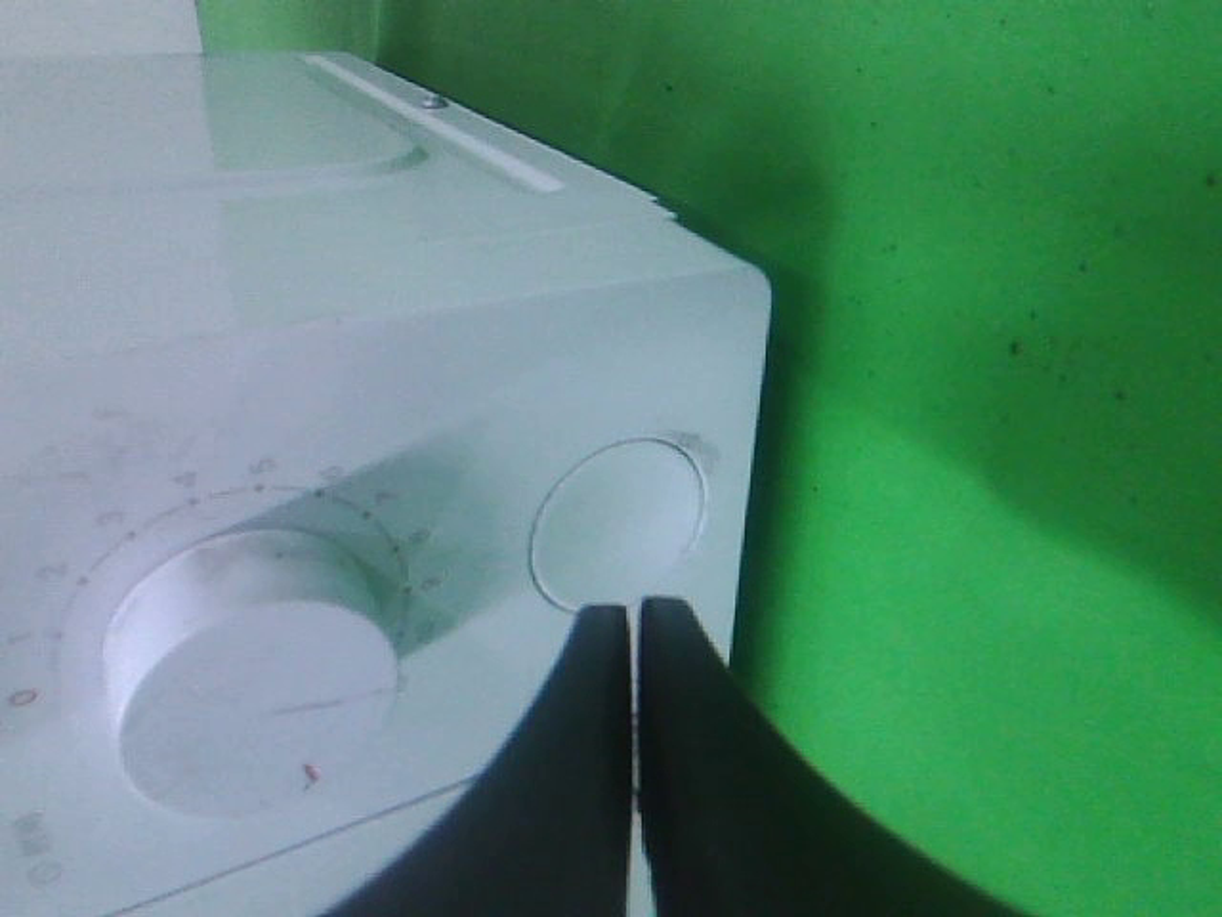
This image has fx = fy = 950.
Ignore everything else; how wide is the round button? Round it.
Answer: 3 cm
